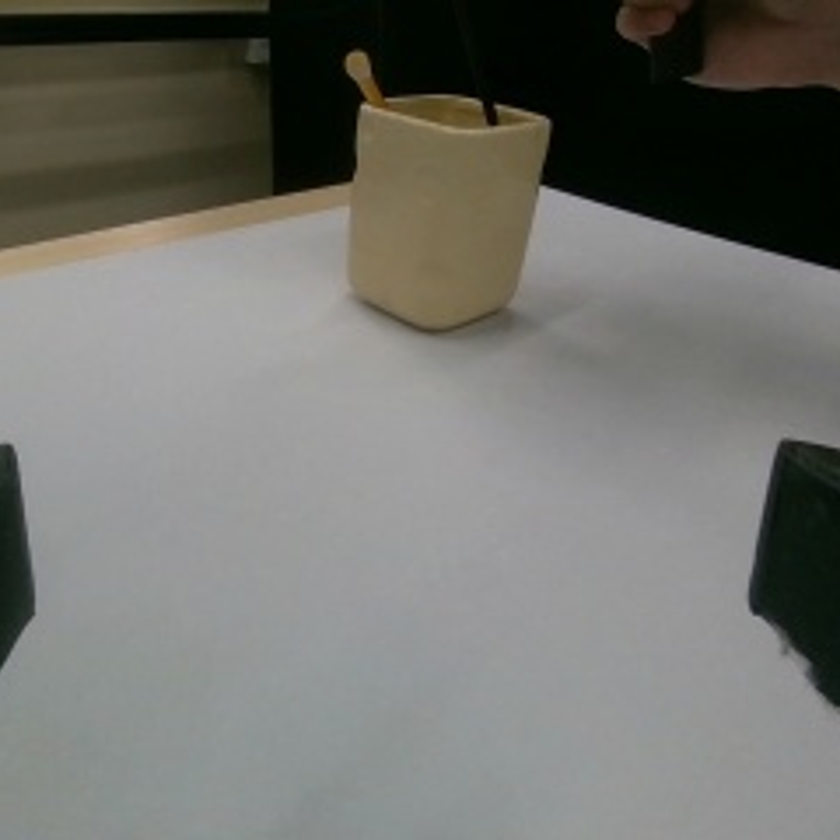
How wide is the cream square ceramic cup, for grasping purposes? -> ~3.9 inches
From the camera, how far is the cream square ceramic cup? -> ~14.7 inches
